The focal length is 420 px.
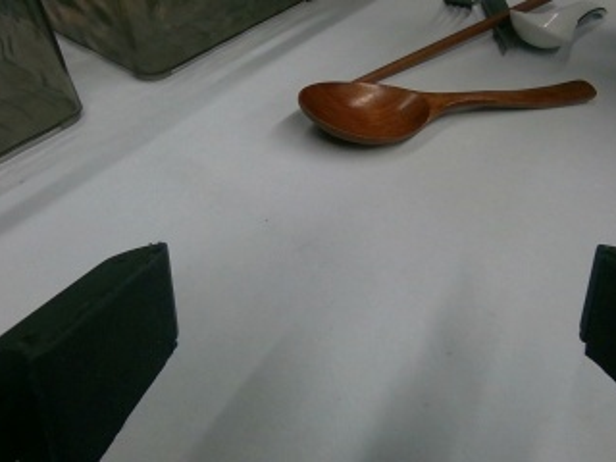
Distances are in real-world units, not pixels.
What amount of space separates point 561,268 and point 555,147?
8.1 centimetres

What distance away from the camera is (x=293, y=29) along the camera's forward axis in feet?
0.85

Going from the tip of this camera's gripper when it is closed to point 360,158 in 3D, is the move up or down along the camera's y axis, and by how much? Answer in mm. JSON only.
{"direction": "up", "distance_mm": 41}

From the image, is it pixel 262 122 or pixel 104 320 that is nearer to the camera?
pixel 104 320

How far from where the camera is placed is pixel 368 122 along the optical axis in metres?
0.19

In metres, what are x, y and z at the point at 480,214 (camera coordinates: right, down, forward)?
(0.075, -0.007, 0.176)

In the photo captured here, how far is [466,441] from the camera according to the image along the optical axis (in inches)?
4.70

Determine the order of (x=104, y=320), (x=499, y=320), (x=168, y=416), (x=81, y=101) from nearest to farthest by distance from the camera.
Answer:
(x=104, y=320) → (x=168, y=416) → (x=499, y=320) → (x=81, y=101)

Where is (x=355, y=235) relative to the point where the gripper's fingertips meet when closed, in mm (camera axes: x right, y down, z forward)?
(0, -6, 51)

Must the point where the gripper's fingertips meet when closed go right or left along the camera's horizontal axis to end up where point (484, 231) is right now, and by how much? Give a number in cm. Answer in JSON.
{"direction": "right", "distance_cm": 5.5}

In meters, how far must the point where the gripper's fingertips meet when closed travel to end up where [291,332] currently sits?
0.04

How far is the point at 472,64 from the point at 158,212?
20.8 centimetres

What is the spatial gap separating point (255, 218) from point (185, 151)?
0.05 meters

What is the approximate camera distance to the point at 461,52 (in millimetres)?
262

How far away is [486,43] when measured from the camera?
0.27 m

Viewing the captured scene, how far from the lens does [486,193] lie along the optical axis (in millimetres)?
184

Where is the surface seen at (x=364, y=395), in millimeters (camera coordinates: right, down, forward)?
(17, 50, 126)

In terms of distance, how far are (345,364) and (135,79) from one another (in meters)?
0.17

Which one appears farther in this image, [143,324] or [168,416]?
[168,416]

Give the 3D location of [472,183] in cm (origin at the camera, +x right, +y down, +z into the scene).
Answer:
(7.6, -2.2, 18.7)

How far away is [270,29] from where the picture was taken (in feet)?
0.84

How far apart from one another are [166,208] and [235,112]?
0.07 m

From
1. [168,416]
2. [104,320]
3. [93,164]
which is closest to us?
[104,320]

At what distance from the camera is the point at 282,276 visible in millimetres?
150

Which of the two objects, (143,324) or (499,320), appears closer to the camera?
(143,324)

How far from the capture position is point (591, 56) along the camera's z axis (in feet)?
0.91

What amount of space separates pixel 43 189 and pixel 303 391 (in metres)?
0.12
